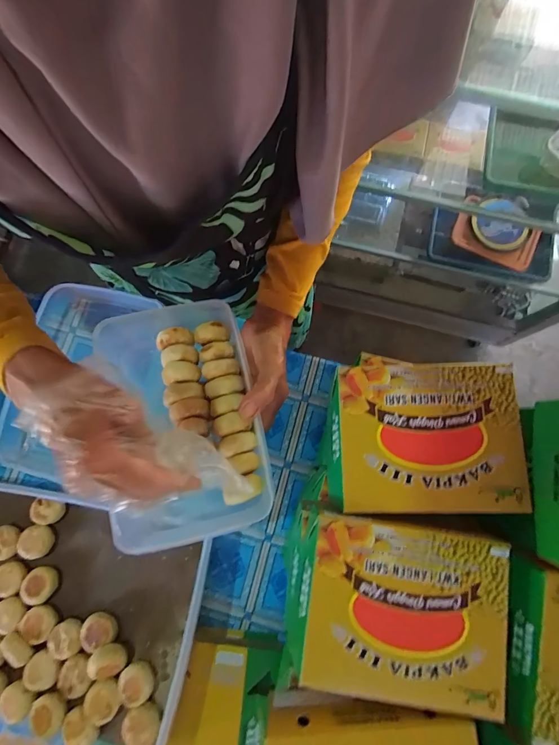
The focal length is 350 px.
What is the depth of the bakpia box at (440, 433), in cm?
31.9
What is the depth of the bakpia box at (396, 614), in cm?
29.3
